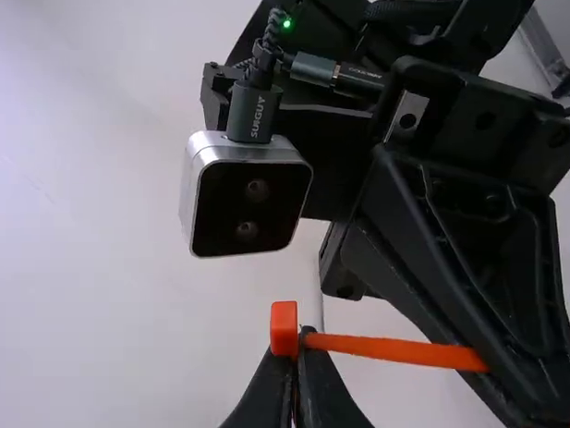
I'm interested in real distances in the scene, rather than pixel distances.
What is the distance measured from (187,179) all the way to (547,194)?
13.0 cm

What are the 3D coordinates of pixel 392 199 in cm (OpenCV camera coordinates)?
(3.4, -0.5, 11.5)

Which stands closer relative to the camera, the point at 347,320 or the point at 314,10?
the point at 314,10

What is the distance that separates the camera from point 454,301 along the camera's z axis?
9.2 centimetres

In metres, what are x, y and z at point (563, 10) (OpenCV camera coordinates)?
(0.587, -0.428, 0.742)

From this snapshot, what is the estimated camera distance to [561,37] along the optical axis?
77.2 centimetres

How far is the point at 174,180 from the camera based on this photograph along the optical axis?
831 millimetres

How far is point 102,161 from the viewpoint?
689 mm

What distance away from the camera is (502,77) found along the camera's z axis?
85.0cm

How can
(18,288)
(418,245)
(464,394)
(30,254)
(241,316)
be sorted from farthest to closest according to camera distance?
1. (241,316)
2. (464,394)
3. (30,254)
4. (18,288)
5. (418,245)

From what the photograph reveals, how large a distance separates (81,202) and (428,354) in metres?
0.624

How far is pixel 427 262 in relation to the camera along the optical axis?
10.1 centimetres

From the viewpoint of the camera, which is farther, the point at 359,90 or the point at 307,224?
the point at 307,224

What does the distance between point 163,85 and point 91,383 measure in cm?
70.4

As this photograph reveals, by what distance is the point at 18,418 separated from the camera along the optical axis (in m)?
0.354

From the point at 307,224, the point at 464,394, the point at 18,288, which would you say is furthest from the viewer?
the point at 307,224

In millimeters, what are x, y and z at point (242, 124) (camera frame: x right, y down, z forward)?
(-14, -30, 123)

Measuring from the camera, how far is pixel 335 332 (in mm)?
830

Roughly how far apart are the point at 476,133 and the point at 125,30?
3.054 feet

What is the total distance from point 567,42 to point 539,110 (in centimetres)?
90.7

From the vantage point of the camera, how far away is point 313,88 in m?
0.182

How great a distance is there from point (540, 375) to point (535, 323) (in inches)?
0.71

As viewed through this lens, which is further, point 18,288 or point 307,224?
point 307,224
